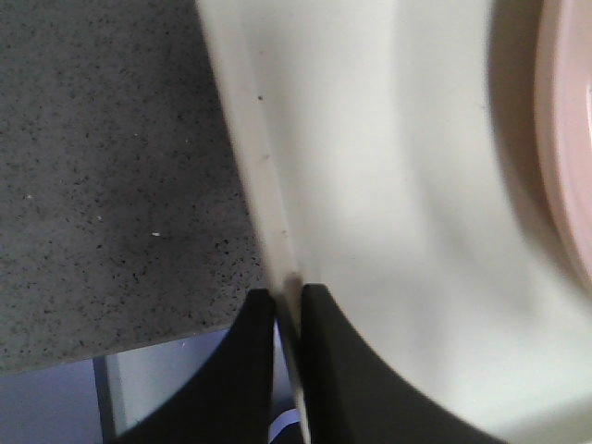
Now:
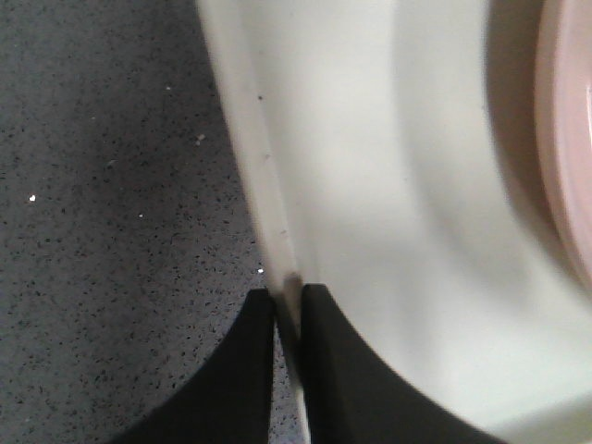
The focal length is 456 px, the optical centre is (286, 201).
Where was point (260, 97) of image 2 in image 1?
moved
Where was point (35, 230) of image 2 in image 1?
out of view
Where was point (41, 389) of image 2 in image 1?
[51, 22]
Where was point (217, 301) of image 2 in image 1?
out of view
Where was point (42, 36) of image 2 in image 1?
out of view
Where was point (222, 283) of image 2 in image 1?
out of view
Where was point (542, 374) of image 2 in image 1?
out of view
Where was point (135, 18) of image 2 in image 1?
out of view
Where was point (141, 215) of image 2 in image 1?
out of view
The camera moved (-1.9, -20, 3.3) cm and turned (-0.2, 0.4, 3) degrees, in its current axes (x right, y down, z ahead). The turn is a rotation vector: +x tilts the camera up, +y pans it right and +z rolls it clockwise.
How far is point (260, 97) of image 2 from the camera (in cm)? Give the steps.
In image 1: it moved, so can't triangulate
Depth by eye ~ 12.4 cm
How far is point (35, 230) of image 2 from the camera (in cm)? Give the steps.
In image 1: out of view, so can't triangulate
Depth by eye ~ 25.5 cm
